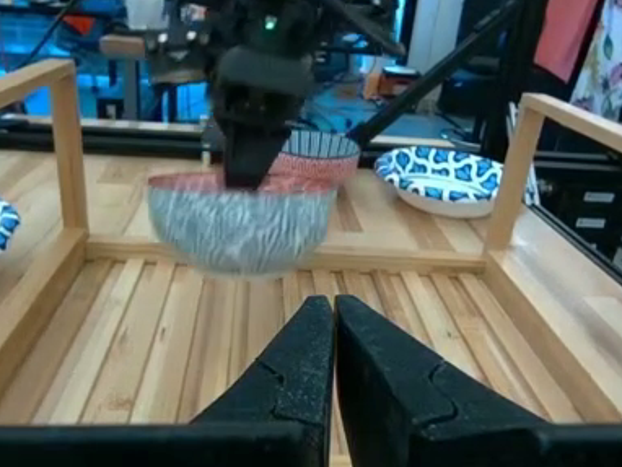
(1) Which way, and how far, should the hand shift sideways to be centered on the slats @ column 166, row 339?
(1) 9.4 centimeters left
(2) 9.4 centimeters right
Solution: (1)
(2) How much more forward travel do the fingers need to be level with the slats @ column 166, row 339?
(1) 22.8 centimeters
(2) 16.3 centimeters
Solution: (1)
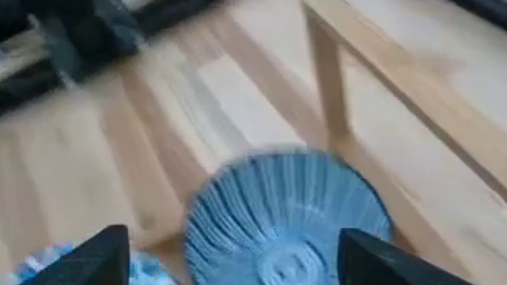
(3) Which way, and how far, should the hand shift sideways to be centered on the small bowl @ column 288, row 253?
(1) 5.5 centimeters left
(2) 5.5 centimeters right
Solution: (2)
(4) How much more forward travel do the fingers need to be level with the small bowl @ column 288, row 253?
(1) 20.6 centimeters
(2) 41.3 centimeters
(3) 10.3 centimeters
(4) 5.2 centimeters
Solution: (1)
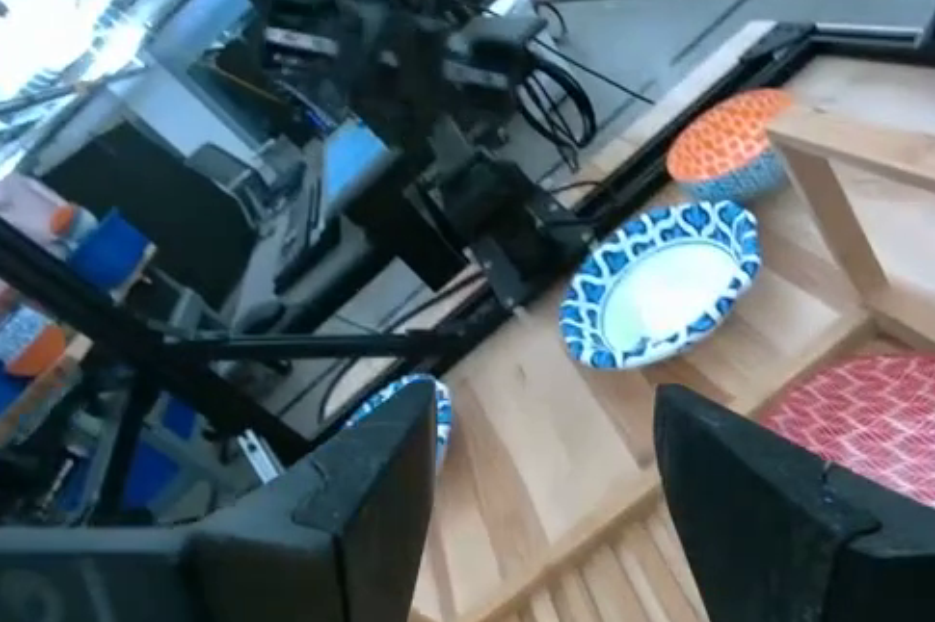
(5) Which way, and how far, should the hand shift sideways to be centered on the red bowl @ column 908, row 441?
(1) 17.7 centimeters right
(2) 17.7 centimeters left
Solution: (1)
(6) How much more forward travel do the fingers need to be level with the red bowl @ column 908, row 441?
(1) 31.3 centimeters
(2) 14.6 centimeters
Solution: (2)
